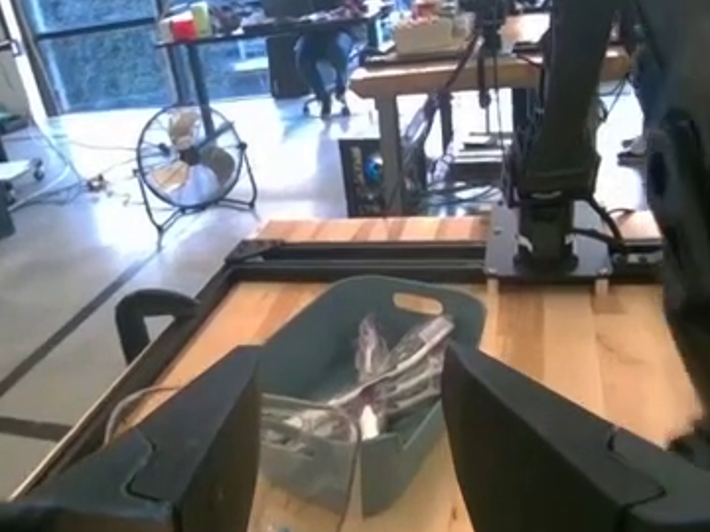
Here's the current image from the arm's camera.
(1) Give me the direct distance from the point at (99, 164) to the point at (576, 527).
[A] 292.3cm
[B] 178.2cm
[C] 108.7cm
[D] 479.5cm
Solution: D
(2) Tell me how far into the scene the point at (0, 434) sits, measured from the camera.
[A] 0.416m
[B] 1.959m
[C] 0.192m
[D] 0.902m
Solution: B
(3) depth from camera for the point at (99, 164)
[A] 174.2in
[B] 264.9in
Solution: A
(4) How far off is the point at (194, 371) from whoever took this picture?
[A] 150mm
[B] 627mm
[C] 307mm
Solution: B
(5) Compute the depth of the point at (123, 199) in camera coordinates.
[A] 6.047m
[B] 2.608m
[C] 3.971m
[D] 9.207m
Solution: C
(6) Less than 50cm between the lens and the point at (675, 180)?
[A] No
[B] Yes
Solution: B
